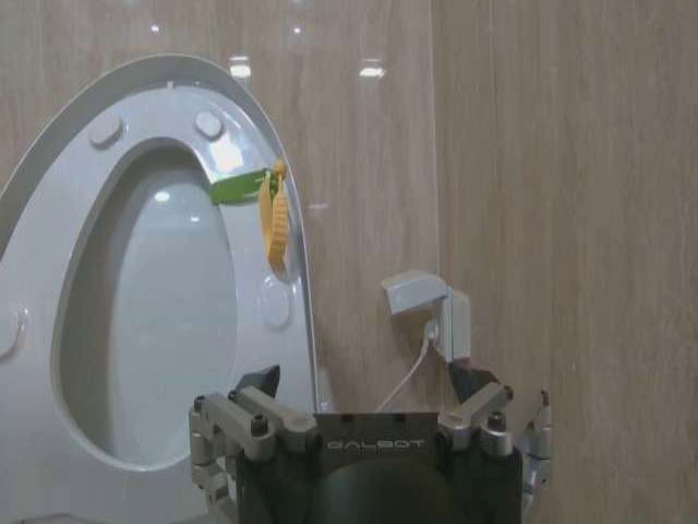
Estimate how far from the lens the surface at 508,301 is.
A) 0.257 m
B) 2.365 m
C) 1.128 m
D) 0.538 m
D) 0.538 m
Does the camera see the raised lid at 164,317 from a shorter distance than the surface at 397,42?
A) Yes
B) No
A) Yes
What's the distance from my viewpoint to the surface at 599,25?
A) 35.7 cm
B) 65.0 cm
A) 35.7 cm
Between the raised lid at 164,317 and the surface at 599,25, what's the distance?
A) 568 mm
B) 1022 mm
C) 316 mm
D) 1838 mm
A) 568 mm
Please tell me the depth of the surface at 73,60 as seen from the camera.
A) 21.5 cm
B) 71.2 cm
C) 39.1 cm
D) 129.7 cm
B) 71.2 cm
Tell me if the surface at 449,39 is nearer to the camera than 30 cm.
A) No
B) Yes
A) No
